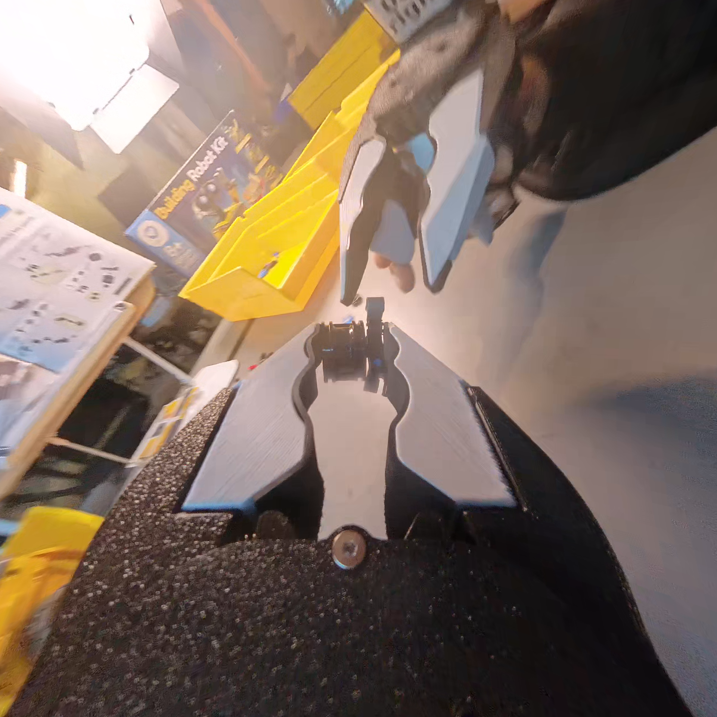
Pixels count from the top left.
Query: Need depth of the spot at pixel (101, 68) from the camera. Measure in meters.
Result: 0.514
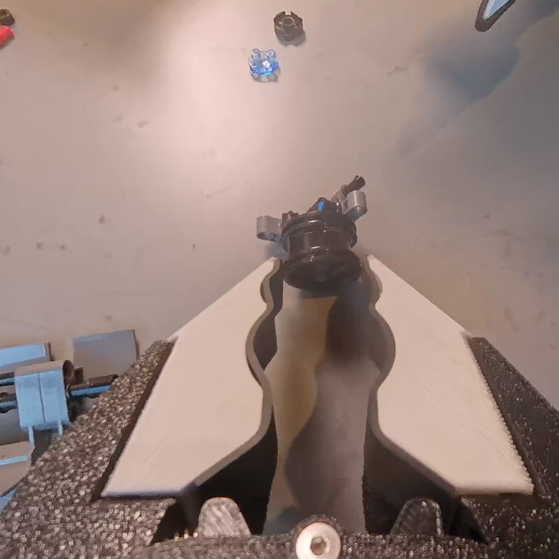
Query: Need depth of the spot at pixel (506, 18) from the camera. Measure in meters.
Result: 0.217
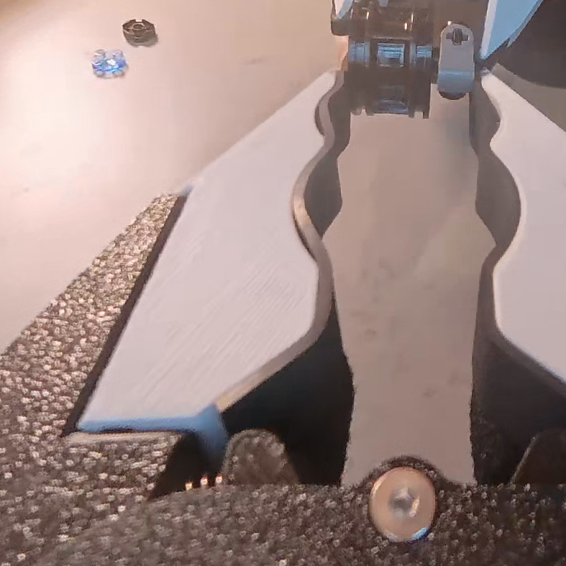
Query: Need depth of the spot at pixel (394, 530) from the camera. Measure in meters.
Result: 0.057
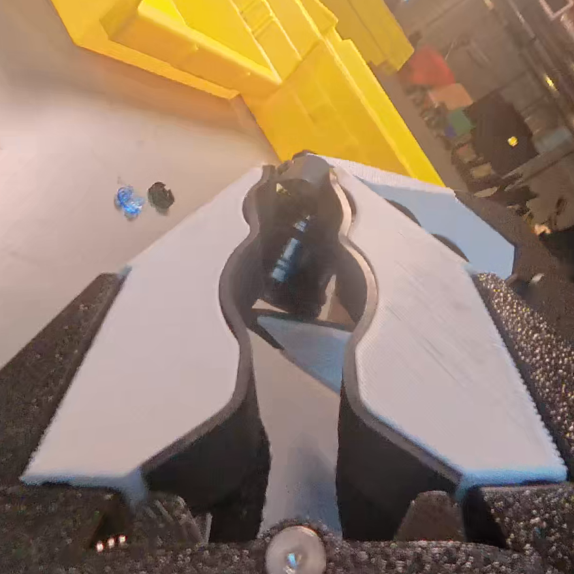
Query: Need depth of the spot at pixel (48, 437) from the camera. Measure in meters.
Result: 0.072
